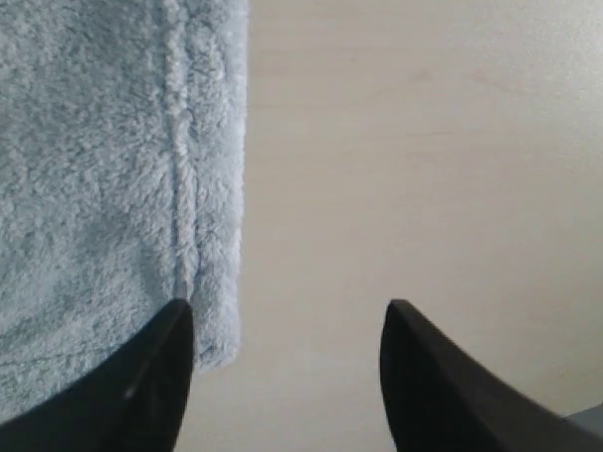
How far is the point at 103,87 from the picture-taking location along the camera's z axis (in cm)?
13.2

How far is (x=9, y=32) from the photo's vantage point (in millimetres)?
119

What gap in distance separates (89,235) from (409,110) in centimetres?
11.5

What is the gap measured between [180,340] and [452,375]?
5.3 cm

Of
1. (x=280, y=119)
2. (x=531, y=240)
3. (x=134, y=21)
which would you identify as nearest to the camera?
(x=134, y=21)

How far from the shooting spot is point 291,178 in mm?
170

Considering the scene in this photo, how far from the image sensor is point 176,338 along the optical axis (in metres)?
0.10

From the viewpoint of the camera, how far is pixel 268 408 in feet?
0.73

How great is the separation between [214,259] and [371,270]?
6.9 cm

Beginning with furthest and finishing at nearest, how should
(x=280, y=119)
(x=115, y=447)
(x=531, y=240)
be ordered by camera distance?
(x=531, y=240), (x=280, y=119), (x=115, y=447)

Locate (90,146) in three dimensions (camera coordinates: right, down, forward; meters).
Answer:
(-0.060, -0.023, 0.139)

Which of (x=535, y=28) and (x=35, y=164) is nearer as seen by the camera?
(x=35, y=164)

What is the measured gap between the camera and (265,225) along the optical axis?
0.575ft

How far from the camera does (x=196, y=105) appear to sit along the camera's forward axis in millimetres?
144

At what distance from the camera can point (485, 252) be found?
226 mm

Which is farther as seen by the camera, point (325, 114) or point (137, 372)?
point (325, 114)

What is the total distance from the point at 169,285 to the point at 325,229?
6.0 centimetres

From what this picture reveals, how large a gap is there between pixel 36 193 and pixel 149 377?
0.08 meters

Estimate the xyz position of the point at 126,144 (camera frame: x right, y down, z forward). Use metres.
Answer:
(-0.051, -0.024, 0.142)

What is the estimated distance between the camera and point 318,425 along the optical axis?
24.4 cm

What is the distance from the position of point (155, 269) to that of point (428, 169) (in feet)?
0.35

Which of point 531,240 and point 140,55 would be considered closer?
point 140,55

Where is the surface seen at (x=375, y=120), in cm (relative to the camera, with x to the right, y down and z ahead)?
(2.6, -3.7, 17.0)
